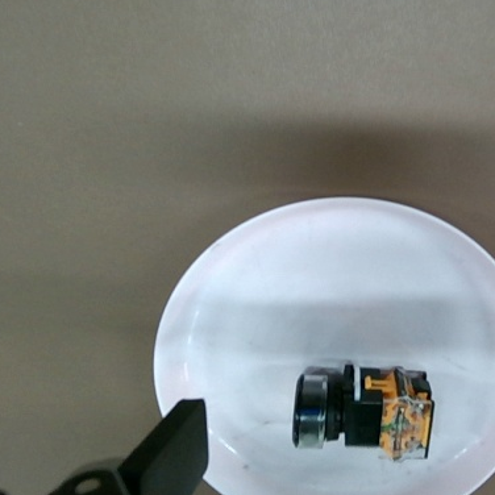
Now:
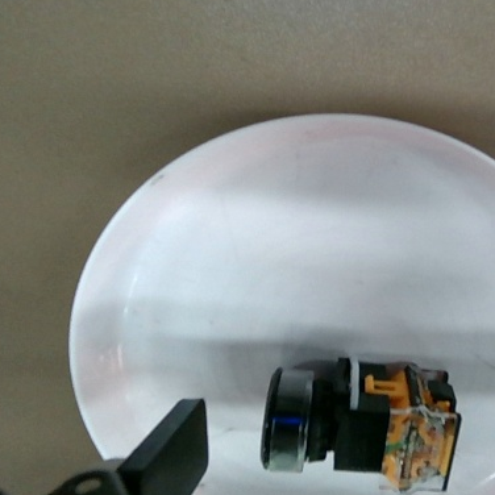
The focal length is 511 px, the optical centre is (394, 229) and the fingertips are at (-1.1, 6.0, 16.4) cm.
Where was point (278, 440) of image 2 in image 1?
[305, 425]
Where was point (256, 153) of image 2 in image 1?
[279, 223]
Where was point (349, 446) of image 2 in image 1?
[355, 428]
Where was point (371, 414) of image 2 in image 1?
[370, 404]
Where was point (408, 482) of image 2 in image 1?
[399, 453]
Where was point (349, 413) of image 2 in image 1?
[354, 404]
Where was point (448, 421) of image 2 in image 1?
[425, 406]
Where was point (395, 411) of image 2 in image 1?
[387, 400]
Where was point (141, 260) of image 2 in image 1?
[200, 300]
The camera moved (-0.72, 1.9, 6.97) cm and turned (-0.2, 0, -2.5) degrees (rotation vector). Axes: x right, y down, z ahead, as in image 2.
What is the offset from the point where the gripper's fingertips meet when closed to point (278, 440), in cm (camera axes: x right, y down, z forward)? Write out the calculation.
Match in image 1: (305, 425)
Lens distortion: small
With the camera's turn undone = (305, 425) rotated by (0.2, 0, 2.5) degrees = (297, 419)
Shift in y = 419 - 440 = -21 px
Pixels from centre = 419 - 229 = 190 px
Depth = (focal length · move down - pixels from centre · move ahead) / shift = (511 · 1.9 - 190 · 6.97) / (-21) = (970.9 - 1324.3) / (-21) = -353.4 / (-21) = 16.8 cm
Right of the camera = (x - centre x) · depth / focal length = (278 - 394) · 16.8 / 511 = -3.8 cm
Down from the camera = (y - centre y) · depth / focal length = (440 - 229) · 16.8 / 511 = 6.9 cm
Offset = (right, down, depth) - fingertips = (-3.8, 6.9, 16.8) - (-1.1, 6.0, 16.4) = (-2.7, 0.9, 0.4) cm
Between the fingers? maybe
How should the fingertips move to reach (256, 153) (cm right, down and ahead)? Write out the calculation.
Match in image 1: (279, 223)
Lens distortion: small
With the camera's turn undone = (279, 223) rotated by (0.2, 0, 2.5) degrees = (279, 216)
Shift in y = 216 - 153 = 63 px
Pixels from centre = 216 - 229 = -13 px
Depth = (focal length · move down - pixels from centre · move ahead) / shift = (511 · 1.9 - (-13) · 6.97) / 63 = (970.9 - (-90.61)) / 63 = 1061.51 / 63 = 16.8 cm
Right of the camera = (x - centre x) · depth / focal length = (256 - 394) · 16.8 / 511 = -4.5 cm
Down from the camera = (y - centre y) · depth / focal length = (153 - 229) · 16.8 / 511 = -2.5 cm
Offset = (right, down, depth) - fingertips = (-4.5, -2.5, 16.8) - (-1.1, 6.0, 16.4) = (-3.4, -8.5, 0.4) cm
Between the fingers? no
